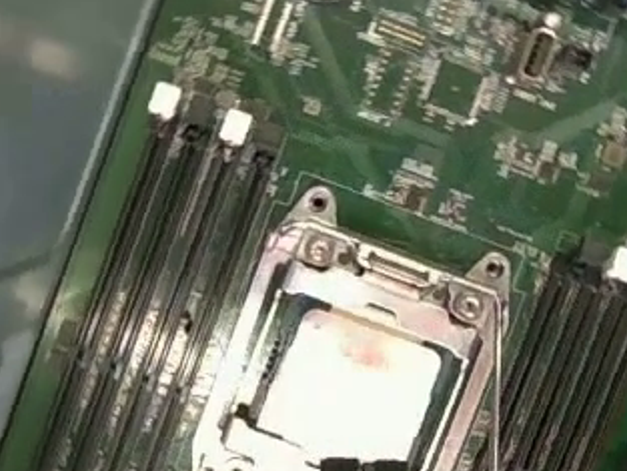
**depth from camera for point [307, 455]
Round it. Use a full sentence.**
The estimated depth of point [307, 455] from the camera is 23 centimeters.

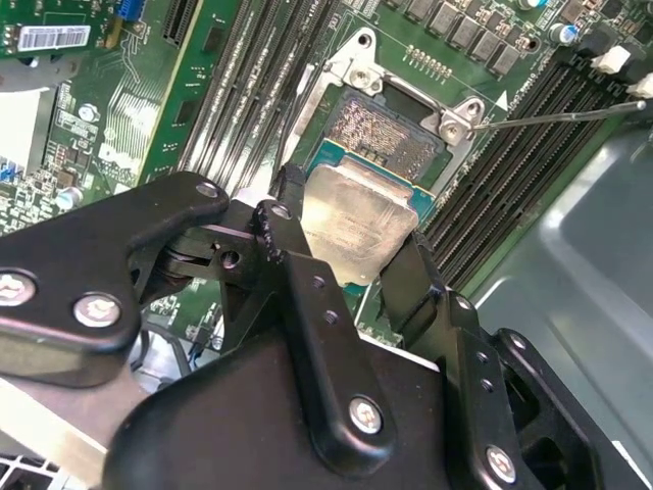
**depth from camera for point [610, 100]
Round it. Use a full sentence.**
The estimated depth of point [610, 100] from the camera is 17 centimeters.

